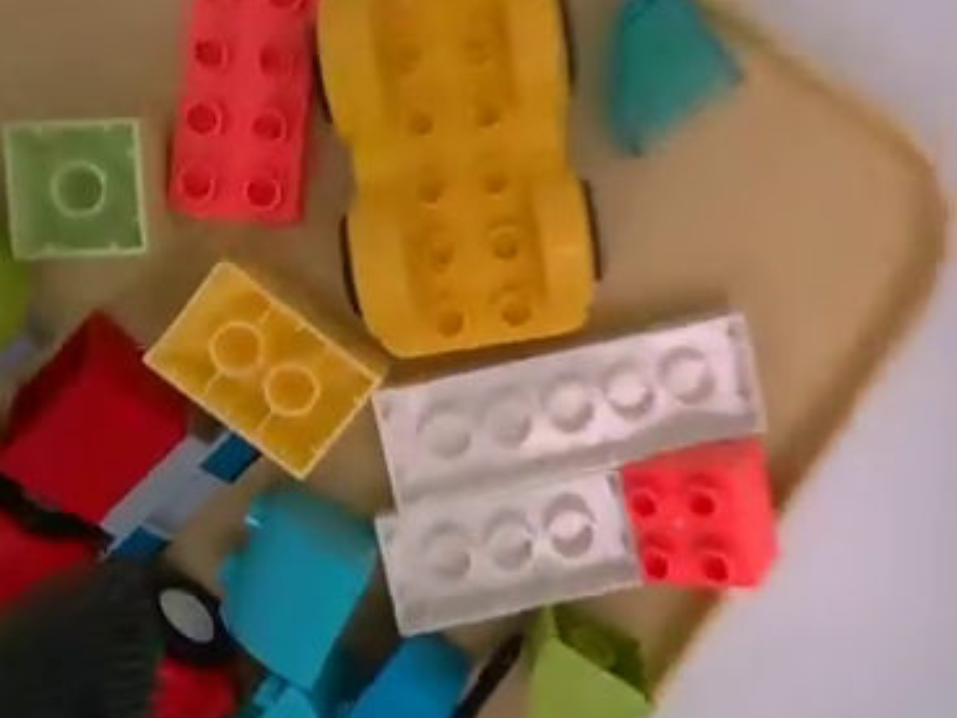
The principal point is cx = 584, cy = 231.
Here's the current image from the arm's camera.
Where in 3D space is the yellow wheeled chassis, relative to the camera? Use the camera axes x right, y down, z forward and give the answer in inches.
(-1.2, -0.8, 10.0)
